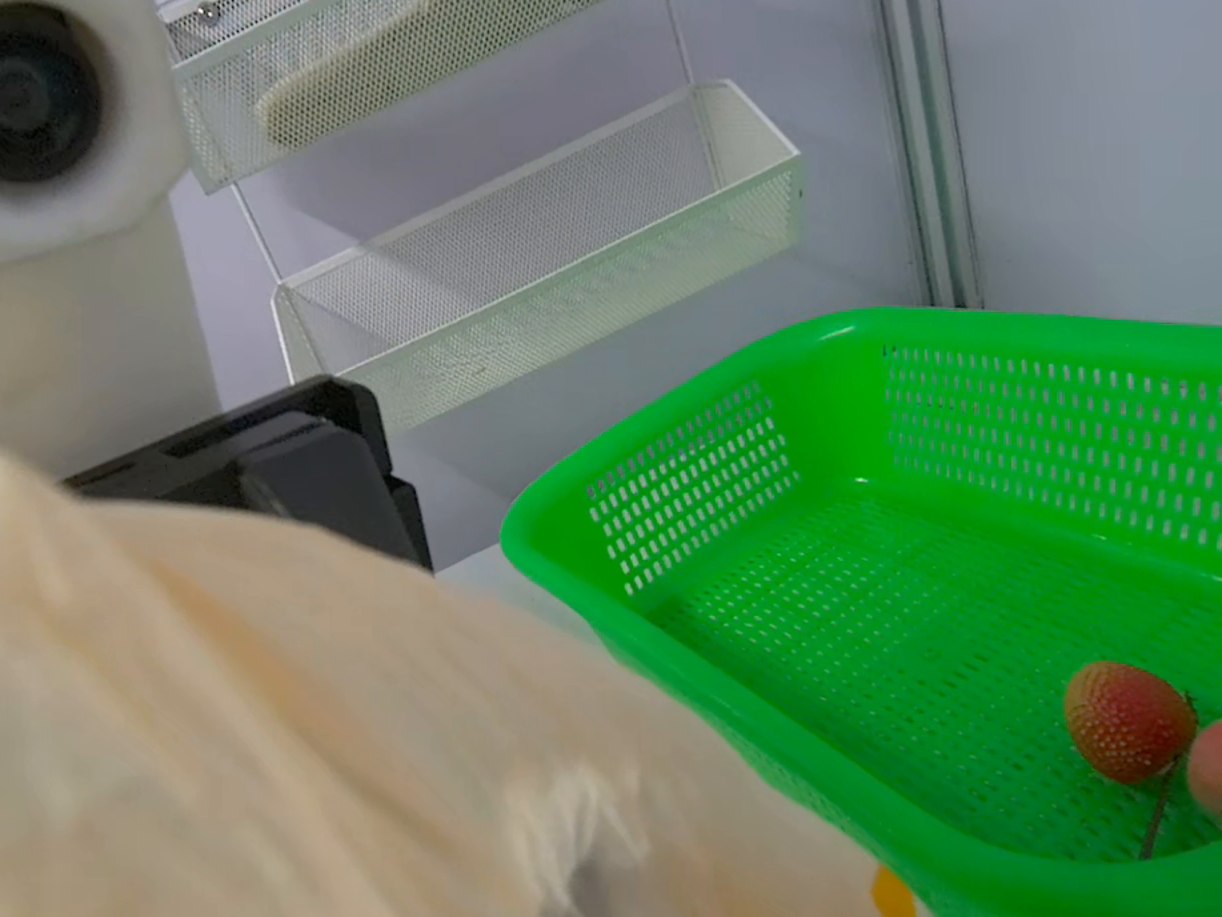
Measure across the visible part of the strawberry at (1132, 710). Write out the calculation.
Real span ≈ 3.8 cm
Edge pixels: (1093, 769), (1155, 676)
Span in the image = √((1155 - 1093)² + (769 - 676)²) = 112 px
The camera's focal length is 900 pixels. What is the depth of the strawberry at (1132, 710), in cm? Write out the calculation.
Depth = focal length × real span / span in the image = 900 × 3.8 / 112 = 30.5 cm
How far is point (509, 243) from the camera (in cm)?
62.5
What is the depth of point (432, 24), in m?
0.485
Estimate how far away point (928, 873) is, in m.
0.237
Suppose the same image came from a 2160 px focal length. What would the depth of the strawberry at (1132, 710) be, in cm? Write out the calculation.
Depth = focal length × real span / span in the image = 2160 × 3.8 / 112 = 73.3 cm
